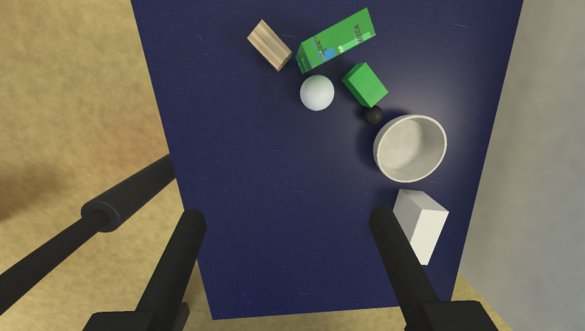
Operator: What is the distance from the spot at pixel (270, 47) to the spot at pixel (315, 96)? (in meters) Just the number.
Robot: 0.11
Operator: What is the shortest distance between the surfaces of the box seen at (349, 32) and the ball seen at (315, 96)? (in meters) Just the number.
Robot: 0.01
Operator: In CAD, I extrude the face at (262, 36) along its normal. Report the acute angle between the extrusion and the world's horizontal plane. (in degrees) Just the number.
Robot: 90
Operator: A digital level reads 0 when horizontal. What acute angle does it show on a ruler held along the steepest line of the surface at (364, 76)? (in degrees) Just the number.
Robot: 0
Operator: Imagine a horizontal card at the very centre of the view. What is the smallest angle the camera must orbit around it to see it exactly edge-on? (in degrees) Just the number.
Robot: 70
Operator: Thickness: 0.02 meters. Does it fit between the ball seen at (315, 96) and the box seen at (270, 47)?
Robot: Yep.
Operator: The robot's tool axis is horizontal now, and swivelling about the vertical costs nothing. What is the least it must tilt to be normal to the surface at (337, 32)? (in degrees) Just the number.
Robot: 90
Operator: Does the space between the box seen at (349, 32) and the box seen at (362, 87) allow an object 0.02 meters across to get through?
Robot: Yep.
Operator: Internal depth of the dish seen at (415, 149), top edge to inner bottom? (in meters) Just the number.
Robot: 0.05
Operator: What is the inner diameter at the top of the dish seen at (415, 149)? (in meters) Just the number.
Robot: 0.14
